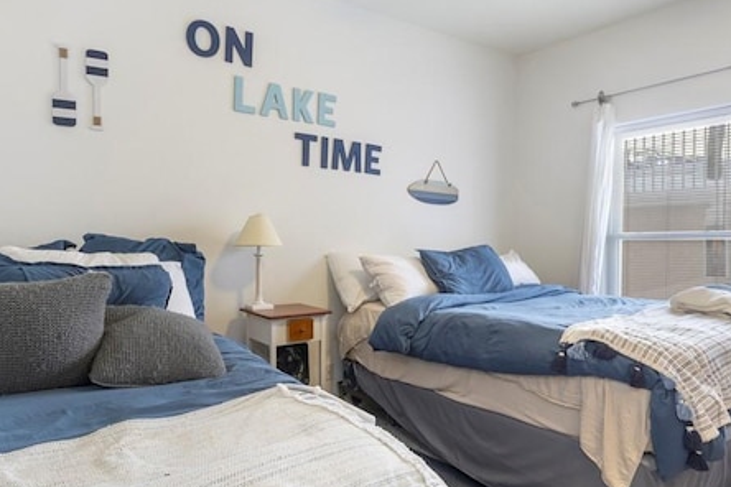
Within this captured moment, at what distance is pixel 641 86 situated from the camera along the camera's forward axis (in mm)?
3432

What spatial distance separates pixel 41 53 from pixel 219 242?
1.21m

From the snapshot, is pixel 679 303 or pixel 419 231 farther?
pixel 419 231

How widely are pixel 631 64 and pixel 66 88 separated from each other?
11.5 feet

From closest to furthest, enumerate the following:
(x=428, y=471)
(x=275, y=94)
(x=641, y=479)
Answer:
1. (x=428, y=471)
2. (x=641, y=479)
3. (x=275, y=94)

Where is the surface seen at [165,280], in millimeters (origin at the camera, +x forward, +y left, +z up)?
(1888, 763, -143)

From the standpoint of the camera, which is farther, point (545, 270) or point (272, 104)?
point (545, 270)

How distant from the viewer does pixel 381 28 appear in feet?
11.3

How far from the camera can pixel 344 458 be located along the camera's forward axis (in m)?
0.92

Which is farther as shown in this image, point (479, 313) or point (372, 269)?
point (372, 269)

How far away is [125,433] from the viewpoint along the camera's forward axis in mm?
1030

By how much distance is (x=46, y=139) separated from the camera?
7.64ft

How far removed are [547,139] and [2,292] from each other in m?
3.77

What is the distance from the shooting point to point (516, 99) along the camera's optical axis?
427cm

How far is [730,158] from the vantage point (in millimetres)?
3105

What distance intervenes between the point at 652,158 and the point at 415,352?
7.67 feet

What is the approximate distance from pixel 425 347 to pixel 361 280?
816 mm

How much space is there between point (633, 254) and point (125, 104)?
134 inches

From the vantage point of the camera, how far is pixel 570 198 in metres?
3.85

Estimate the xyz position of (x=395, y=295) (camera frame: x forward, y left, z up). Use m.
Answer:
(2.81, -0.18, -0.30)

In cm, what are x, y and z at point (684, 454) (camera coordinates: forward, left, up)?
(153, -100, -67)

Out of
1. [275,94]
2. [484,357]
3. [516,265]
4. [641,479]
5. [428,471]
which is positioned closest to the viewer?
[428,471]

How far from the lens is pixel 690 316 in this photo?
2.14m
